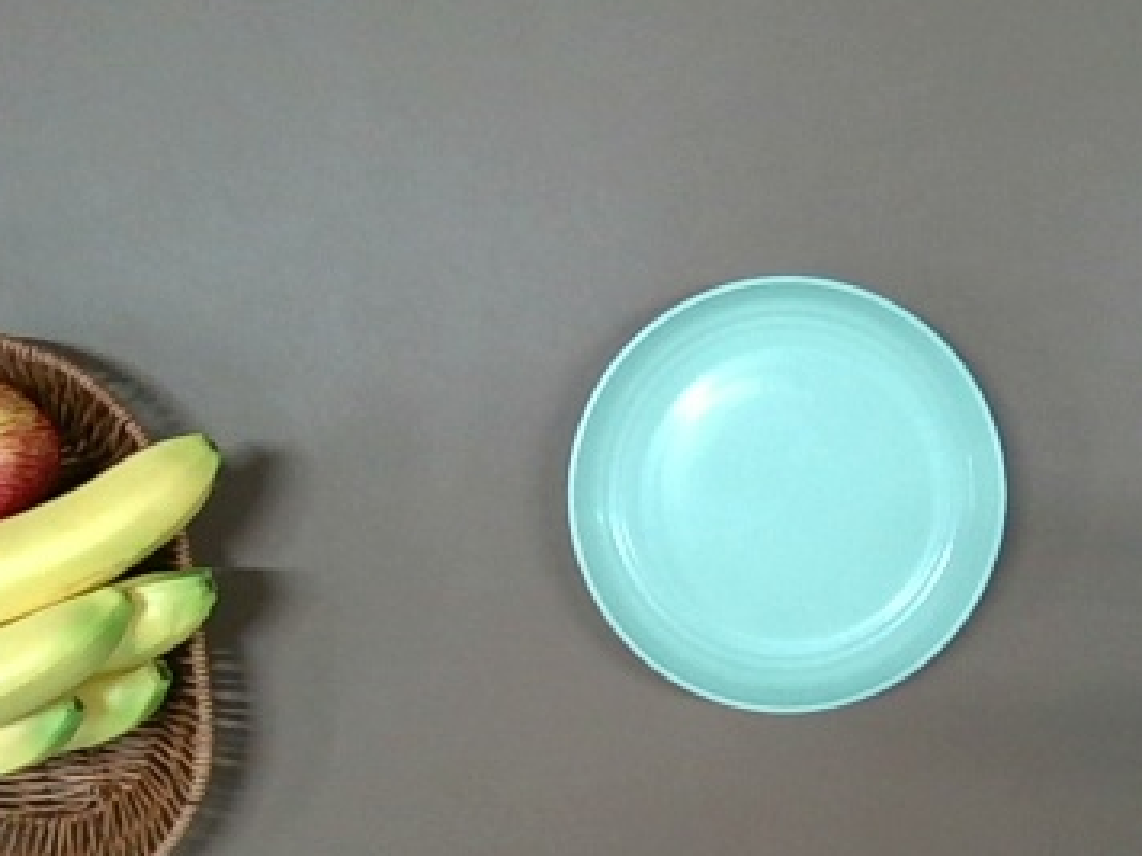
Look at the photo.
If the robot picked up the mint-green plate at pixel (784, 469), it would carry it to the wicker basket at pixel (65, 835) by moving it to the left in the frame.
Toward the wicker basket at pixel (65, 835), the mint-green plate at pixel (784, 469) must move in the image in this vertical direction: down.
